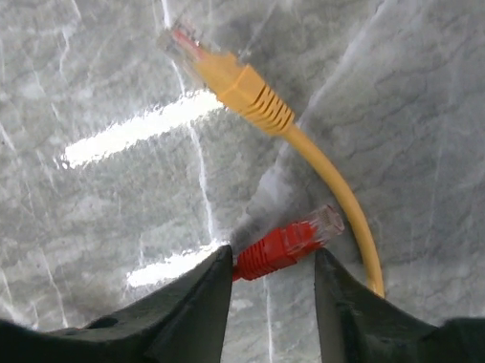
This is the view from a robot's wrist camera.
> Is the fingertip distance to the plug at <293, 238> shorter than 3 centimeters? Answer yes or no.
Yes
